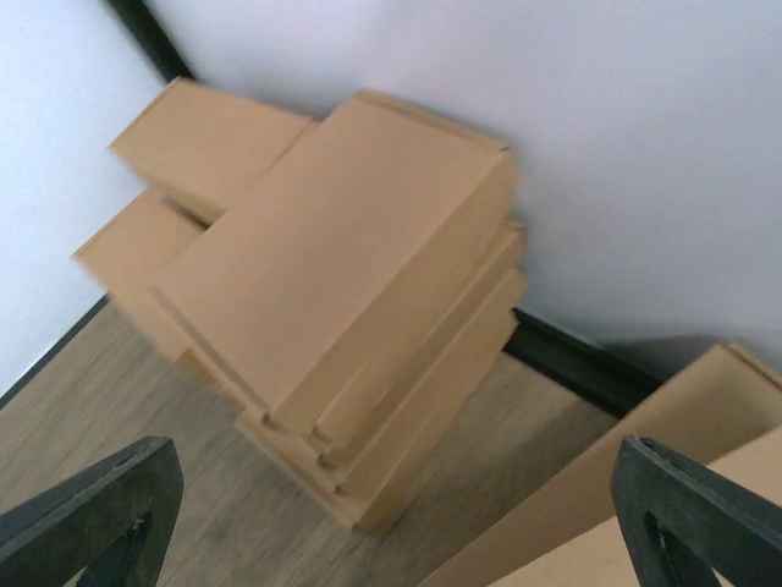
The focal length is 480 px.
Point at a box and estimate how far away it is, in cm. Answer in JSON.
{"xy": [408, 204], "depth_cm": 27.4}
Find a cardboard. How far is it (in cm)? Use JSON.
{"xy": [723, 402], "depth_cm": 27.5}
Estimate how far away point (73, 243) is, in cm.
52.3
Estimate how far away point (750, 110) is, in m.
0.19
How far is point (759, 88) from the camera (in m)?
0.18
